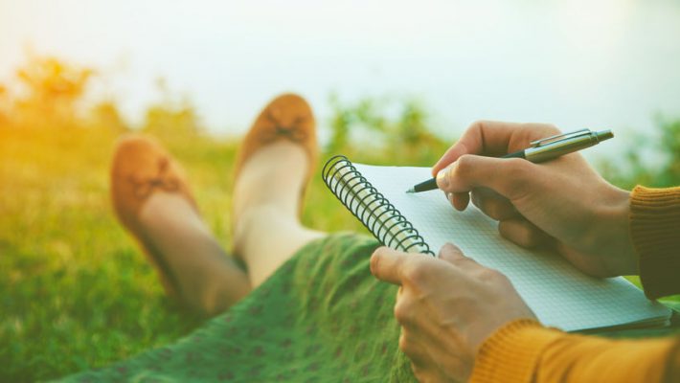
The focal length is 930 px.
Camera distance of the spiral notebook (meters)? Digits only. Answer: 0.55
Camera distance of the pen at 544,150 (meters)? Digits only. Answer: 0.56
Camera distance of the pen clip (meters)? Digits only. Answer: 0.56
Camera distance of the tan leather flat shoe at 138,186 (meters)? Digits only. Answer: 1.01
